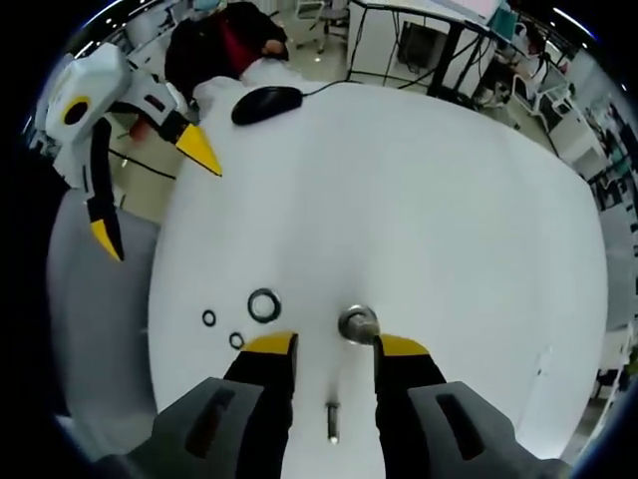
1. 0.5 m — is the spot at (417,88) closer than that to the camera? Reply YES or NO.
NO
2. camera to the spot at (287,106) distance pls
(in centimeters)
25.8 cm
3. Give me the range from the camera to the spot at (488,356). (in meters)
0.175 m
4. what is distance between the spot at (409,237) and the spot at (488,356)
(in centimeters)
18.9 cm
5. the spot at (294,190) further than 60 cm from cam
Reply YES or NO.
NO
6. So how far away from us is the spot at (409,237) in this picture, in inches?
8.5 in
